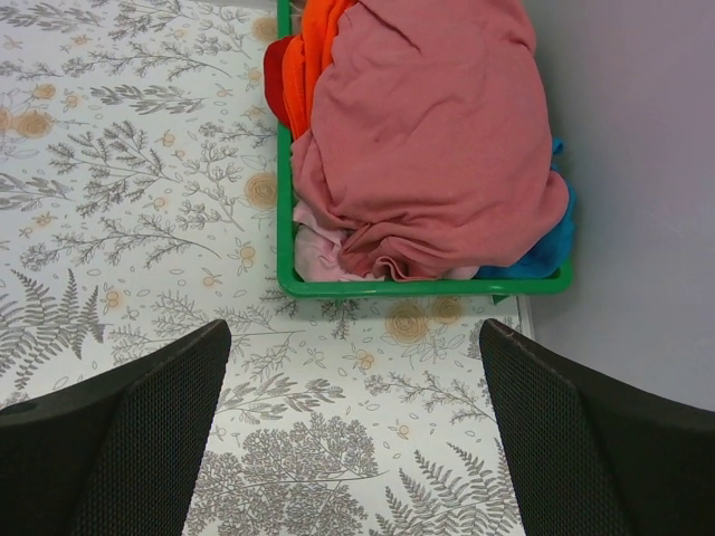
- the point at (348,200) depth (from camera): 0.34 meters
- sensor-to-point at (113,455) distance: 0.08 meters
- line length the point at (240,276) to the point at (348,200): 0.12 meters
